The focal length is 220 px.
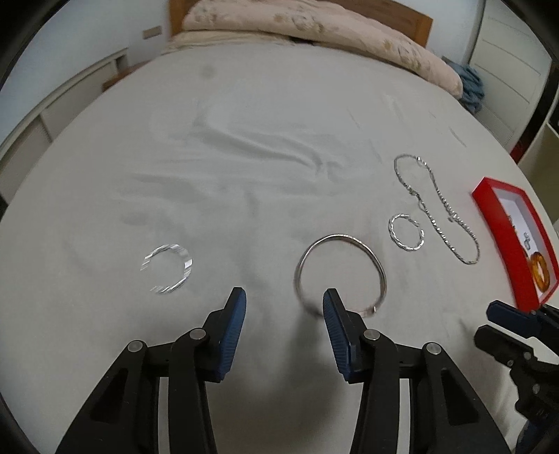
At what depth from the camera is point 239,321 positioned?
0.325ft

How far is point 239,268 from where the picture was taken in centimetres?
15.0

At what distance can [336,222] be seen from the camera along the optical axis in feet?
0.583

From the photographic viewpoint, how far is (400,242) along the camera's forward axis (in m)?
0.172

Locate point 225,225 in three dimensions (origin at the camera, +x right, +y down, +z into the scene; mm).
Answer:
(-47, -10, 168)

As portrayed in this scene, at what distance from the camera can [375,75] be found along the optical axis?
0.523 m

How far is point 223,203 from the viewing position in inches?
7.07

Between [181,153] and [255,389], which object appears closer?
[255,389]

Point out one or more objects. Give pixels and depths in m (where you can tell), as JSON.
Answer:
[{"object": "plain bangle", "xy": [340, 274]}, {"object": "small faceted ring", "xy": [167, 267]}, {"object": "twisted ring", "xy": [406, 232]}, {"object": "chain necklace", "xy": [436, 206]}, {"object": "white bed sheet", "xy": [279, 147], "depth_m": 0.226}]

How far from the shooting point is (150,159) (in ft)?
0.688

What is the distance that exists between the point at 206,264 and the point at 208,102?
29.8cm

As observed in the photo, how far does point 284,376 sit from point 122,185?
0.798ft

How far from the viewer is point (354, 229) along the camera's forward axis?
175mm

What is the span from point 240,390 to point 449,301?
182 mm

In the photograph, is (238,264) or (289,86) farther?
(289,86)

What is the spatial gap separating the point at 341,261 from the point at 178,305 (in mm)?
124

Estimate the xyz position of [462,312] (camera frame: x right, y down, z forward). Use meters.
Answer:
(0.164, 0.068, 0.138)
